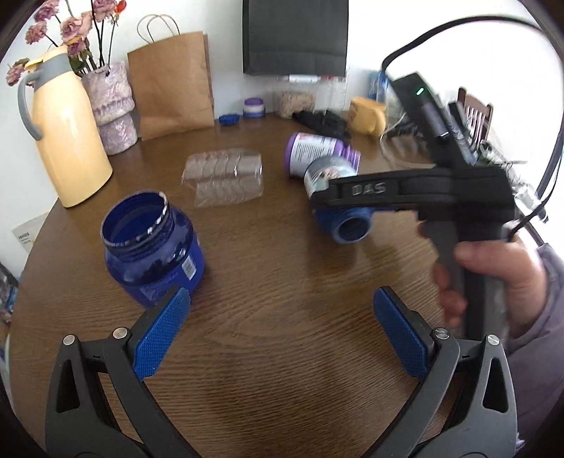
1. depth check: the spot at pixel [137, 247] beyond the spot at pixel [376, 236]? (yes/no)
No
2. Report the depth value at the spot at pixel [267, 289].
192 mm
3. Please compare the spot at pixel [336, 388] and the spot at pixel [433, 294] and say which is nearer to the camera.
The spot at pixel [336, 388]
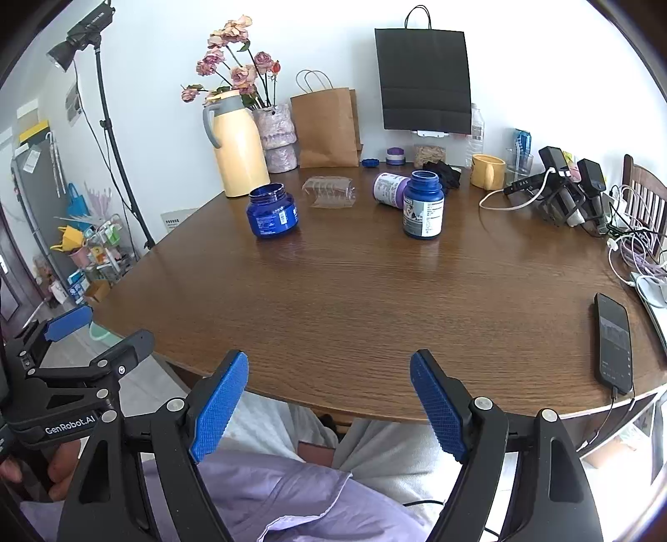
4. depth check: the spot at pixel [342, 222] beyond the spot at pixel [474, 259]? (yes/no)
Yes
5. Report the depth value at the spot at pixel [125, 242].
1456 mm
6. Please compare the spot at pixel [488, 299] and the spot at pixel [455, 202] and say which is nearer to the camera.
The spot at pixel [488, 299]
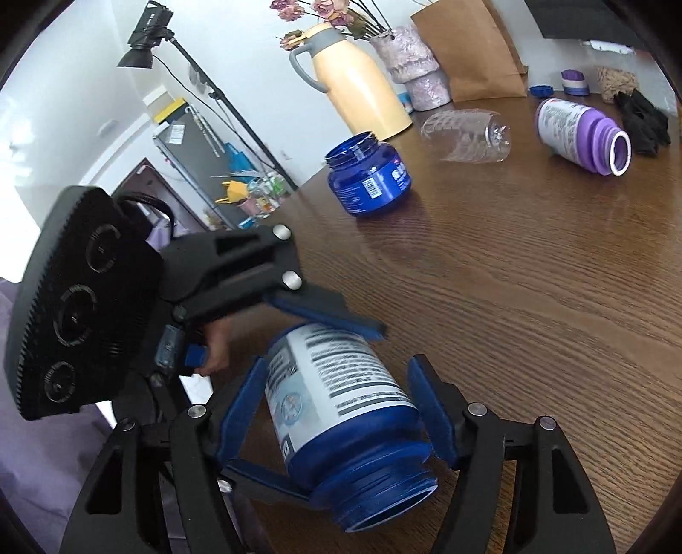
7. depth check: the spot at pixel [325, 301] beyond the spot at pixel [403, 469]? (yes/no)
Yes
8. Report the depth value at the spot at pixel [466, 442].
65 mm
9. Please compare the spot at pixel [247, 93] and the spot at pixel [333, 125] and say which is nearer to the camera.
The spot at pixel [333, 125]
